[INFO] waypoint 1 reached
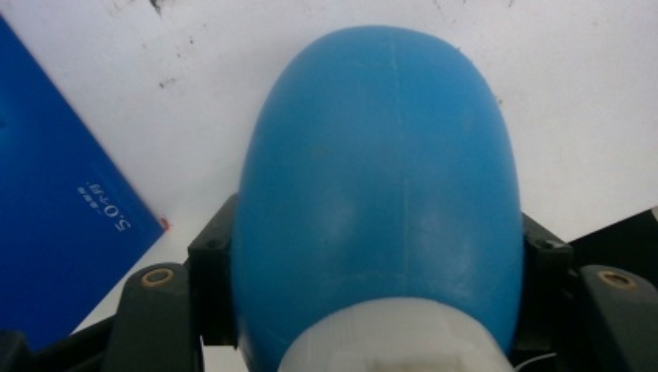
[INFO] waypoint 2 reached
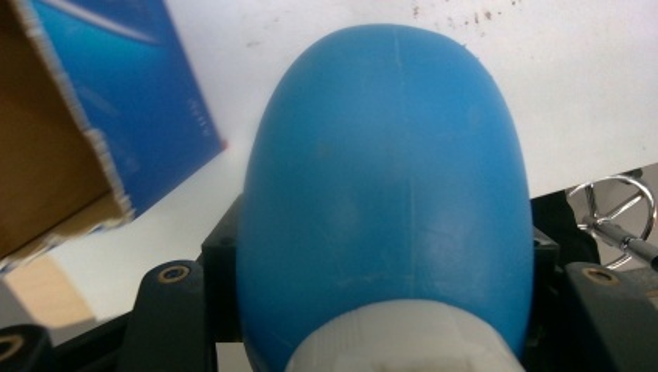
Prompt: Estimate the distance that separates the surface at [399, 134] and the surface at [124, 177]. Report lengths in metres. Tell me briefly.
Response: Close to 0.160 m.

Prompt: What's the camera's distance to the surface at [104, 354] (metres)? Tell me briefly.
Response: 0.064 m.

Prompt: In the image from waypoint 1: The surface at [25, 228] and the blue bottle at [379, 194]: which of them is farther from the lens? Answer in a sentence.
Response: The surface at [25, 228] is the farther one.

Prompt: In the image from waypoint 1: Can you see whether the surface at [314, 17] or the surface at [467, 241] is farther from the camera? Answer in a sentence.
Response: I think the surface at [314, 17].

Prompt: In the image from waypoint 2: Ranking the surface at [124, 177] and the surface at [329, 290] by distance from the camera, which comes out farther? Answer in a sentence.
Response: That's the surface at [124, 177].

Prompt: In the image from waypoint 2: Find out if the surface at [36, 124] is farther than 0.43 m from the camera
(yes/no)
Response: no

